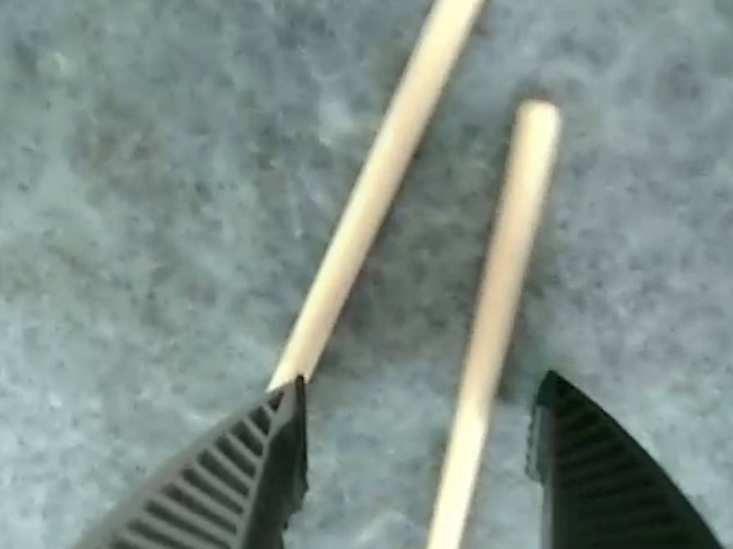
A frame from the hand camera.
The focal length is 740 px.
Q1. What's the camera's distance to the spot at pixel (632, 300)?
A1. 4.7 in

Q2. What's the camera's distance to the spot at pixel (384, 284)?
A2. 4.7 in

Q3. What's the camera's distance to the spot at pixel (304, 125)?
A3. 4.3 in

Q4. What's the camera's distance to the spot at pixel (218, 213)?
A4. 4.5 in

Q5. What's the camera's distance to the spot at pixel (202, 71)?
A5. 4.2 in

